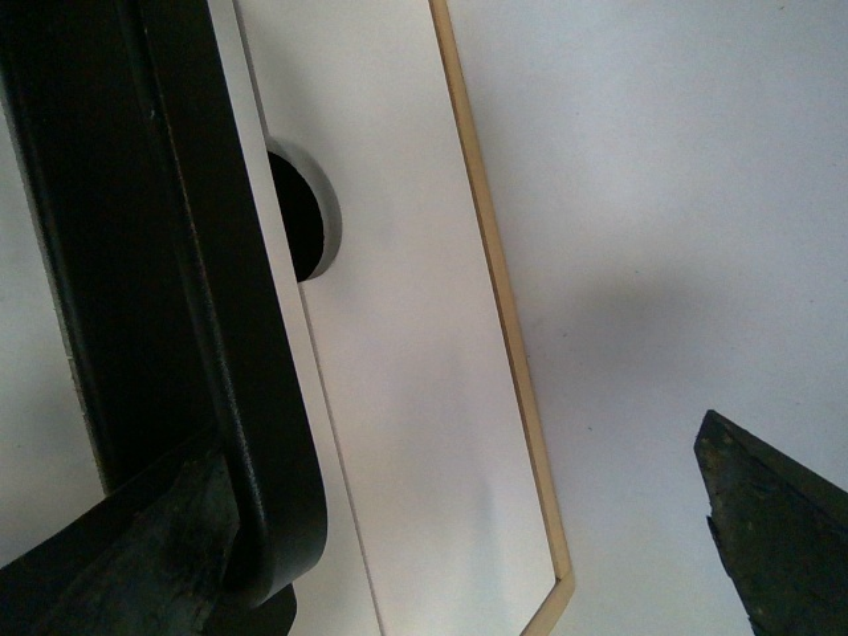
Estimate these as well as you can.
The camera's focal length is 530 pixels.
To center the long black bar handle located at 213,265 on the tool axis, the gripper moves 4.1 centimetres left and 3.5 centimetres up.
